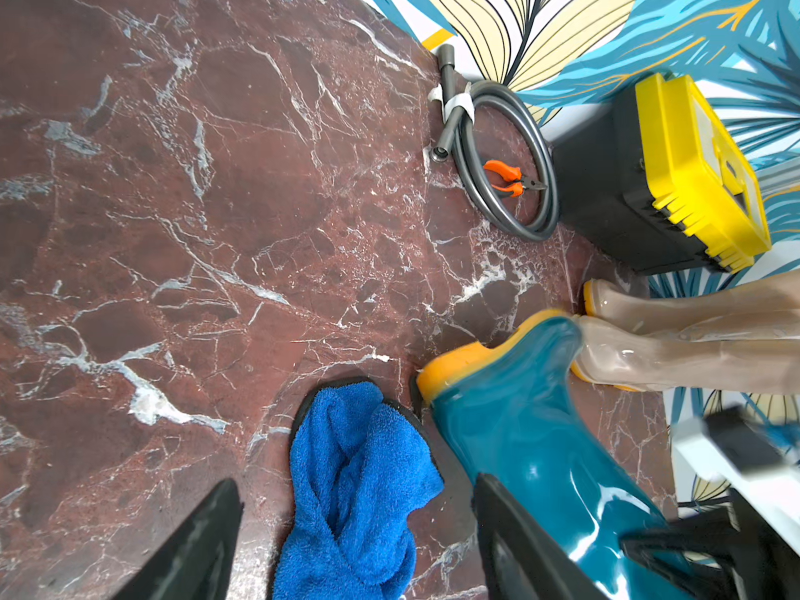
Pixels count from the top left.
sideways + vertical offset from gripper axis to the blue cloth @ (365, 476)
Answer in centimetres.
right 0.8 and down 13.8
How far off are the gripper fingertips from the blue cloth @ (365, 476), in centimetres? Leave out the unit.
17.5
